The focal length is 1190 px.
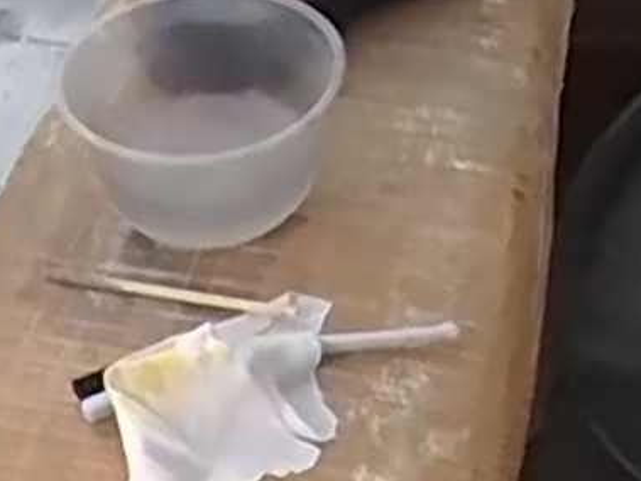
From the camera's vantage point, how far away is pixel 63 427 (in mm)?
512

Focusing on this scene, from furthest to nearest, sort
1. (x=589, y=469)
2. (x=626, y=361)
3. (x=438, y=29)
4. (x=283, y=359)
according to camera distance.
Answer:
(x=626, y=361)
(x=589, y=469)
(x=438, y=29)
(x=283, y=359)

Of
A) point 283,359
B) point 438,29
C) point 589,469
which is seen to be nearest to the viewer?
point 283,359

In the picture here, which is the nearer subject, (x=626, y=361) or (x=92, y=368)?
(x=92, y=368)

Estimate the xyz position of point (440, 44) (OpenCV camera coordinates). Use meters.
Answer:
(0.069, -0.114, 0.716)

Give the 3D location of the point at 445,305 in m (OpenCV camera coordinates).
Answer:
(0.059, 0.031, 0.574)

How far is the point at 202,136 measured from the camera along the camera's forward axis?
0.624m

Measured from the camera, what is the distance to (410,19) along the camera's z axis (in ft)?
2.376

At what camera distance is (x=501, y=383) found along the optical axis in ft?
1.803

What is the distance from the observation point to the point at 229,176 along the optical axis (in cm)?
59.4

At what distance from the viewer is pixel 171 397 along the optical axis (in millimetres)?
503

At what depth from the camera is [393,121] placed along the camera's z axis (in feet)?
2.138

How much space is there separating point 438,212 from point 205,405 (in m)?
0.173

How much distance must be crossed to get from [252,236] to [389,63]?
15.7 centimetres

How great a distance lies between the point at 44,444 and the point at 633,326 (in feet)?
3.362

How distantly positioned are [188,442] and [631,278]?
90.8 centimetres

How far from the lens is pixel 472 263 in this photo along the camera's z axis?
23.43 inches

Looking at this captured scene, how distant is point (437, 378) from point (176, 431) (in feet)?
0.389

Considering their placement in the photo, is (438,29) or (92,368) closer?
(92,368)

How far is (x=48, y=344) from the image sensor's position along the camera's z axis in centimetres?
54.8

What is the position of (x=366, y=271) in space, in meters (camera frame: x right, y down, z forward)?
(0.021, 0.015, 0.574)

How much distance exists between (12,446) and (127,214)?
5.29 inches
